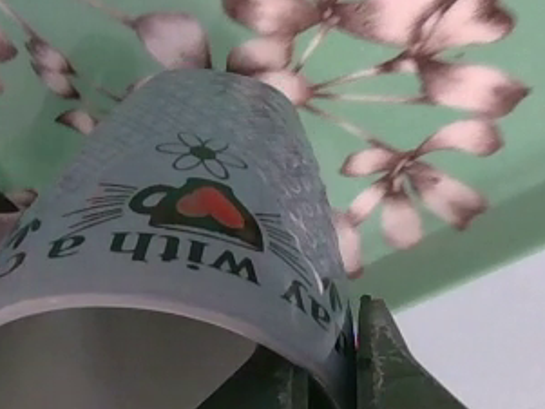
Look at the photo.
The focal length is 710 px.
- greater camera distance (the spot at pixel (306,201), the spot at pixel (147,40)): spot at pixel (147,40)
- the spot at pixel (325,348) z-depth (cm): 10.8
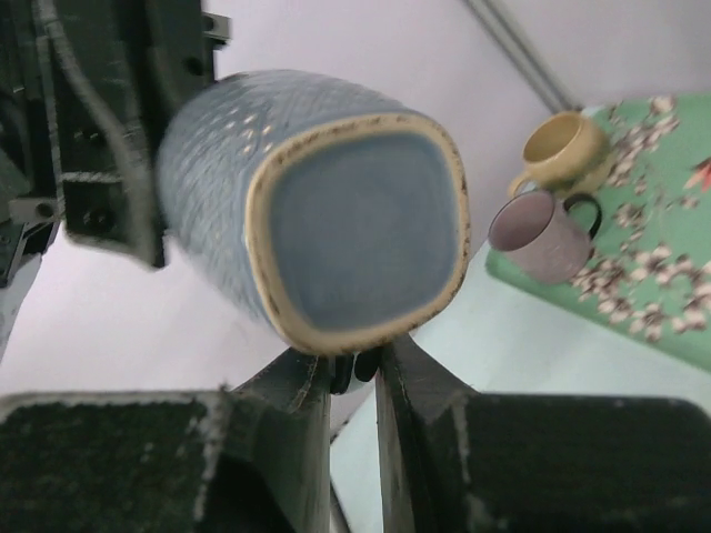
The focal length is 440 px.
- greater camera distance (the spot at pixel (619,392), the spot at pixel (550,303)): spot at pixel (550,303)
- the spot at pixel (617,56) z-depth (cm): 57.3
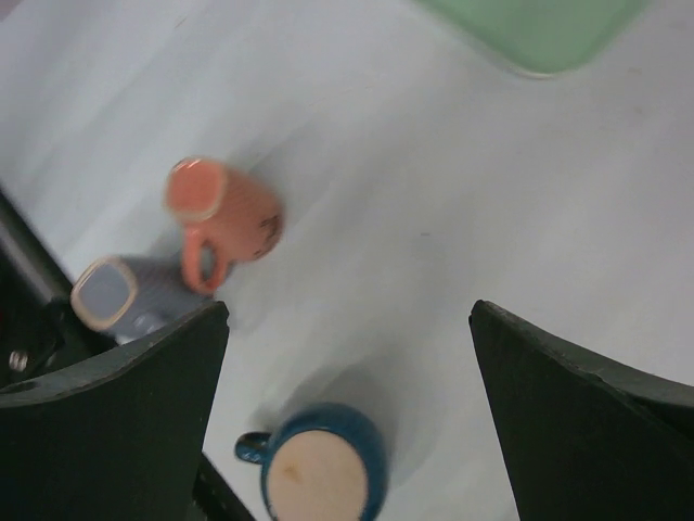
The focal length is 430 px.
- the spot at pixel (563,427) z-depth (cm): 8.5
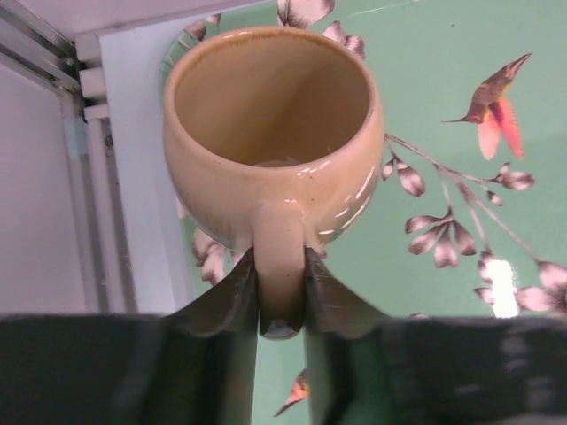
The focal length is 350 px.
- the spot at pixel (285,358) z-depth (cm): 22.1
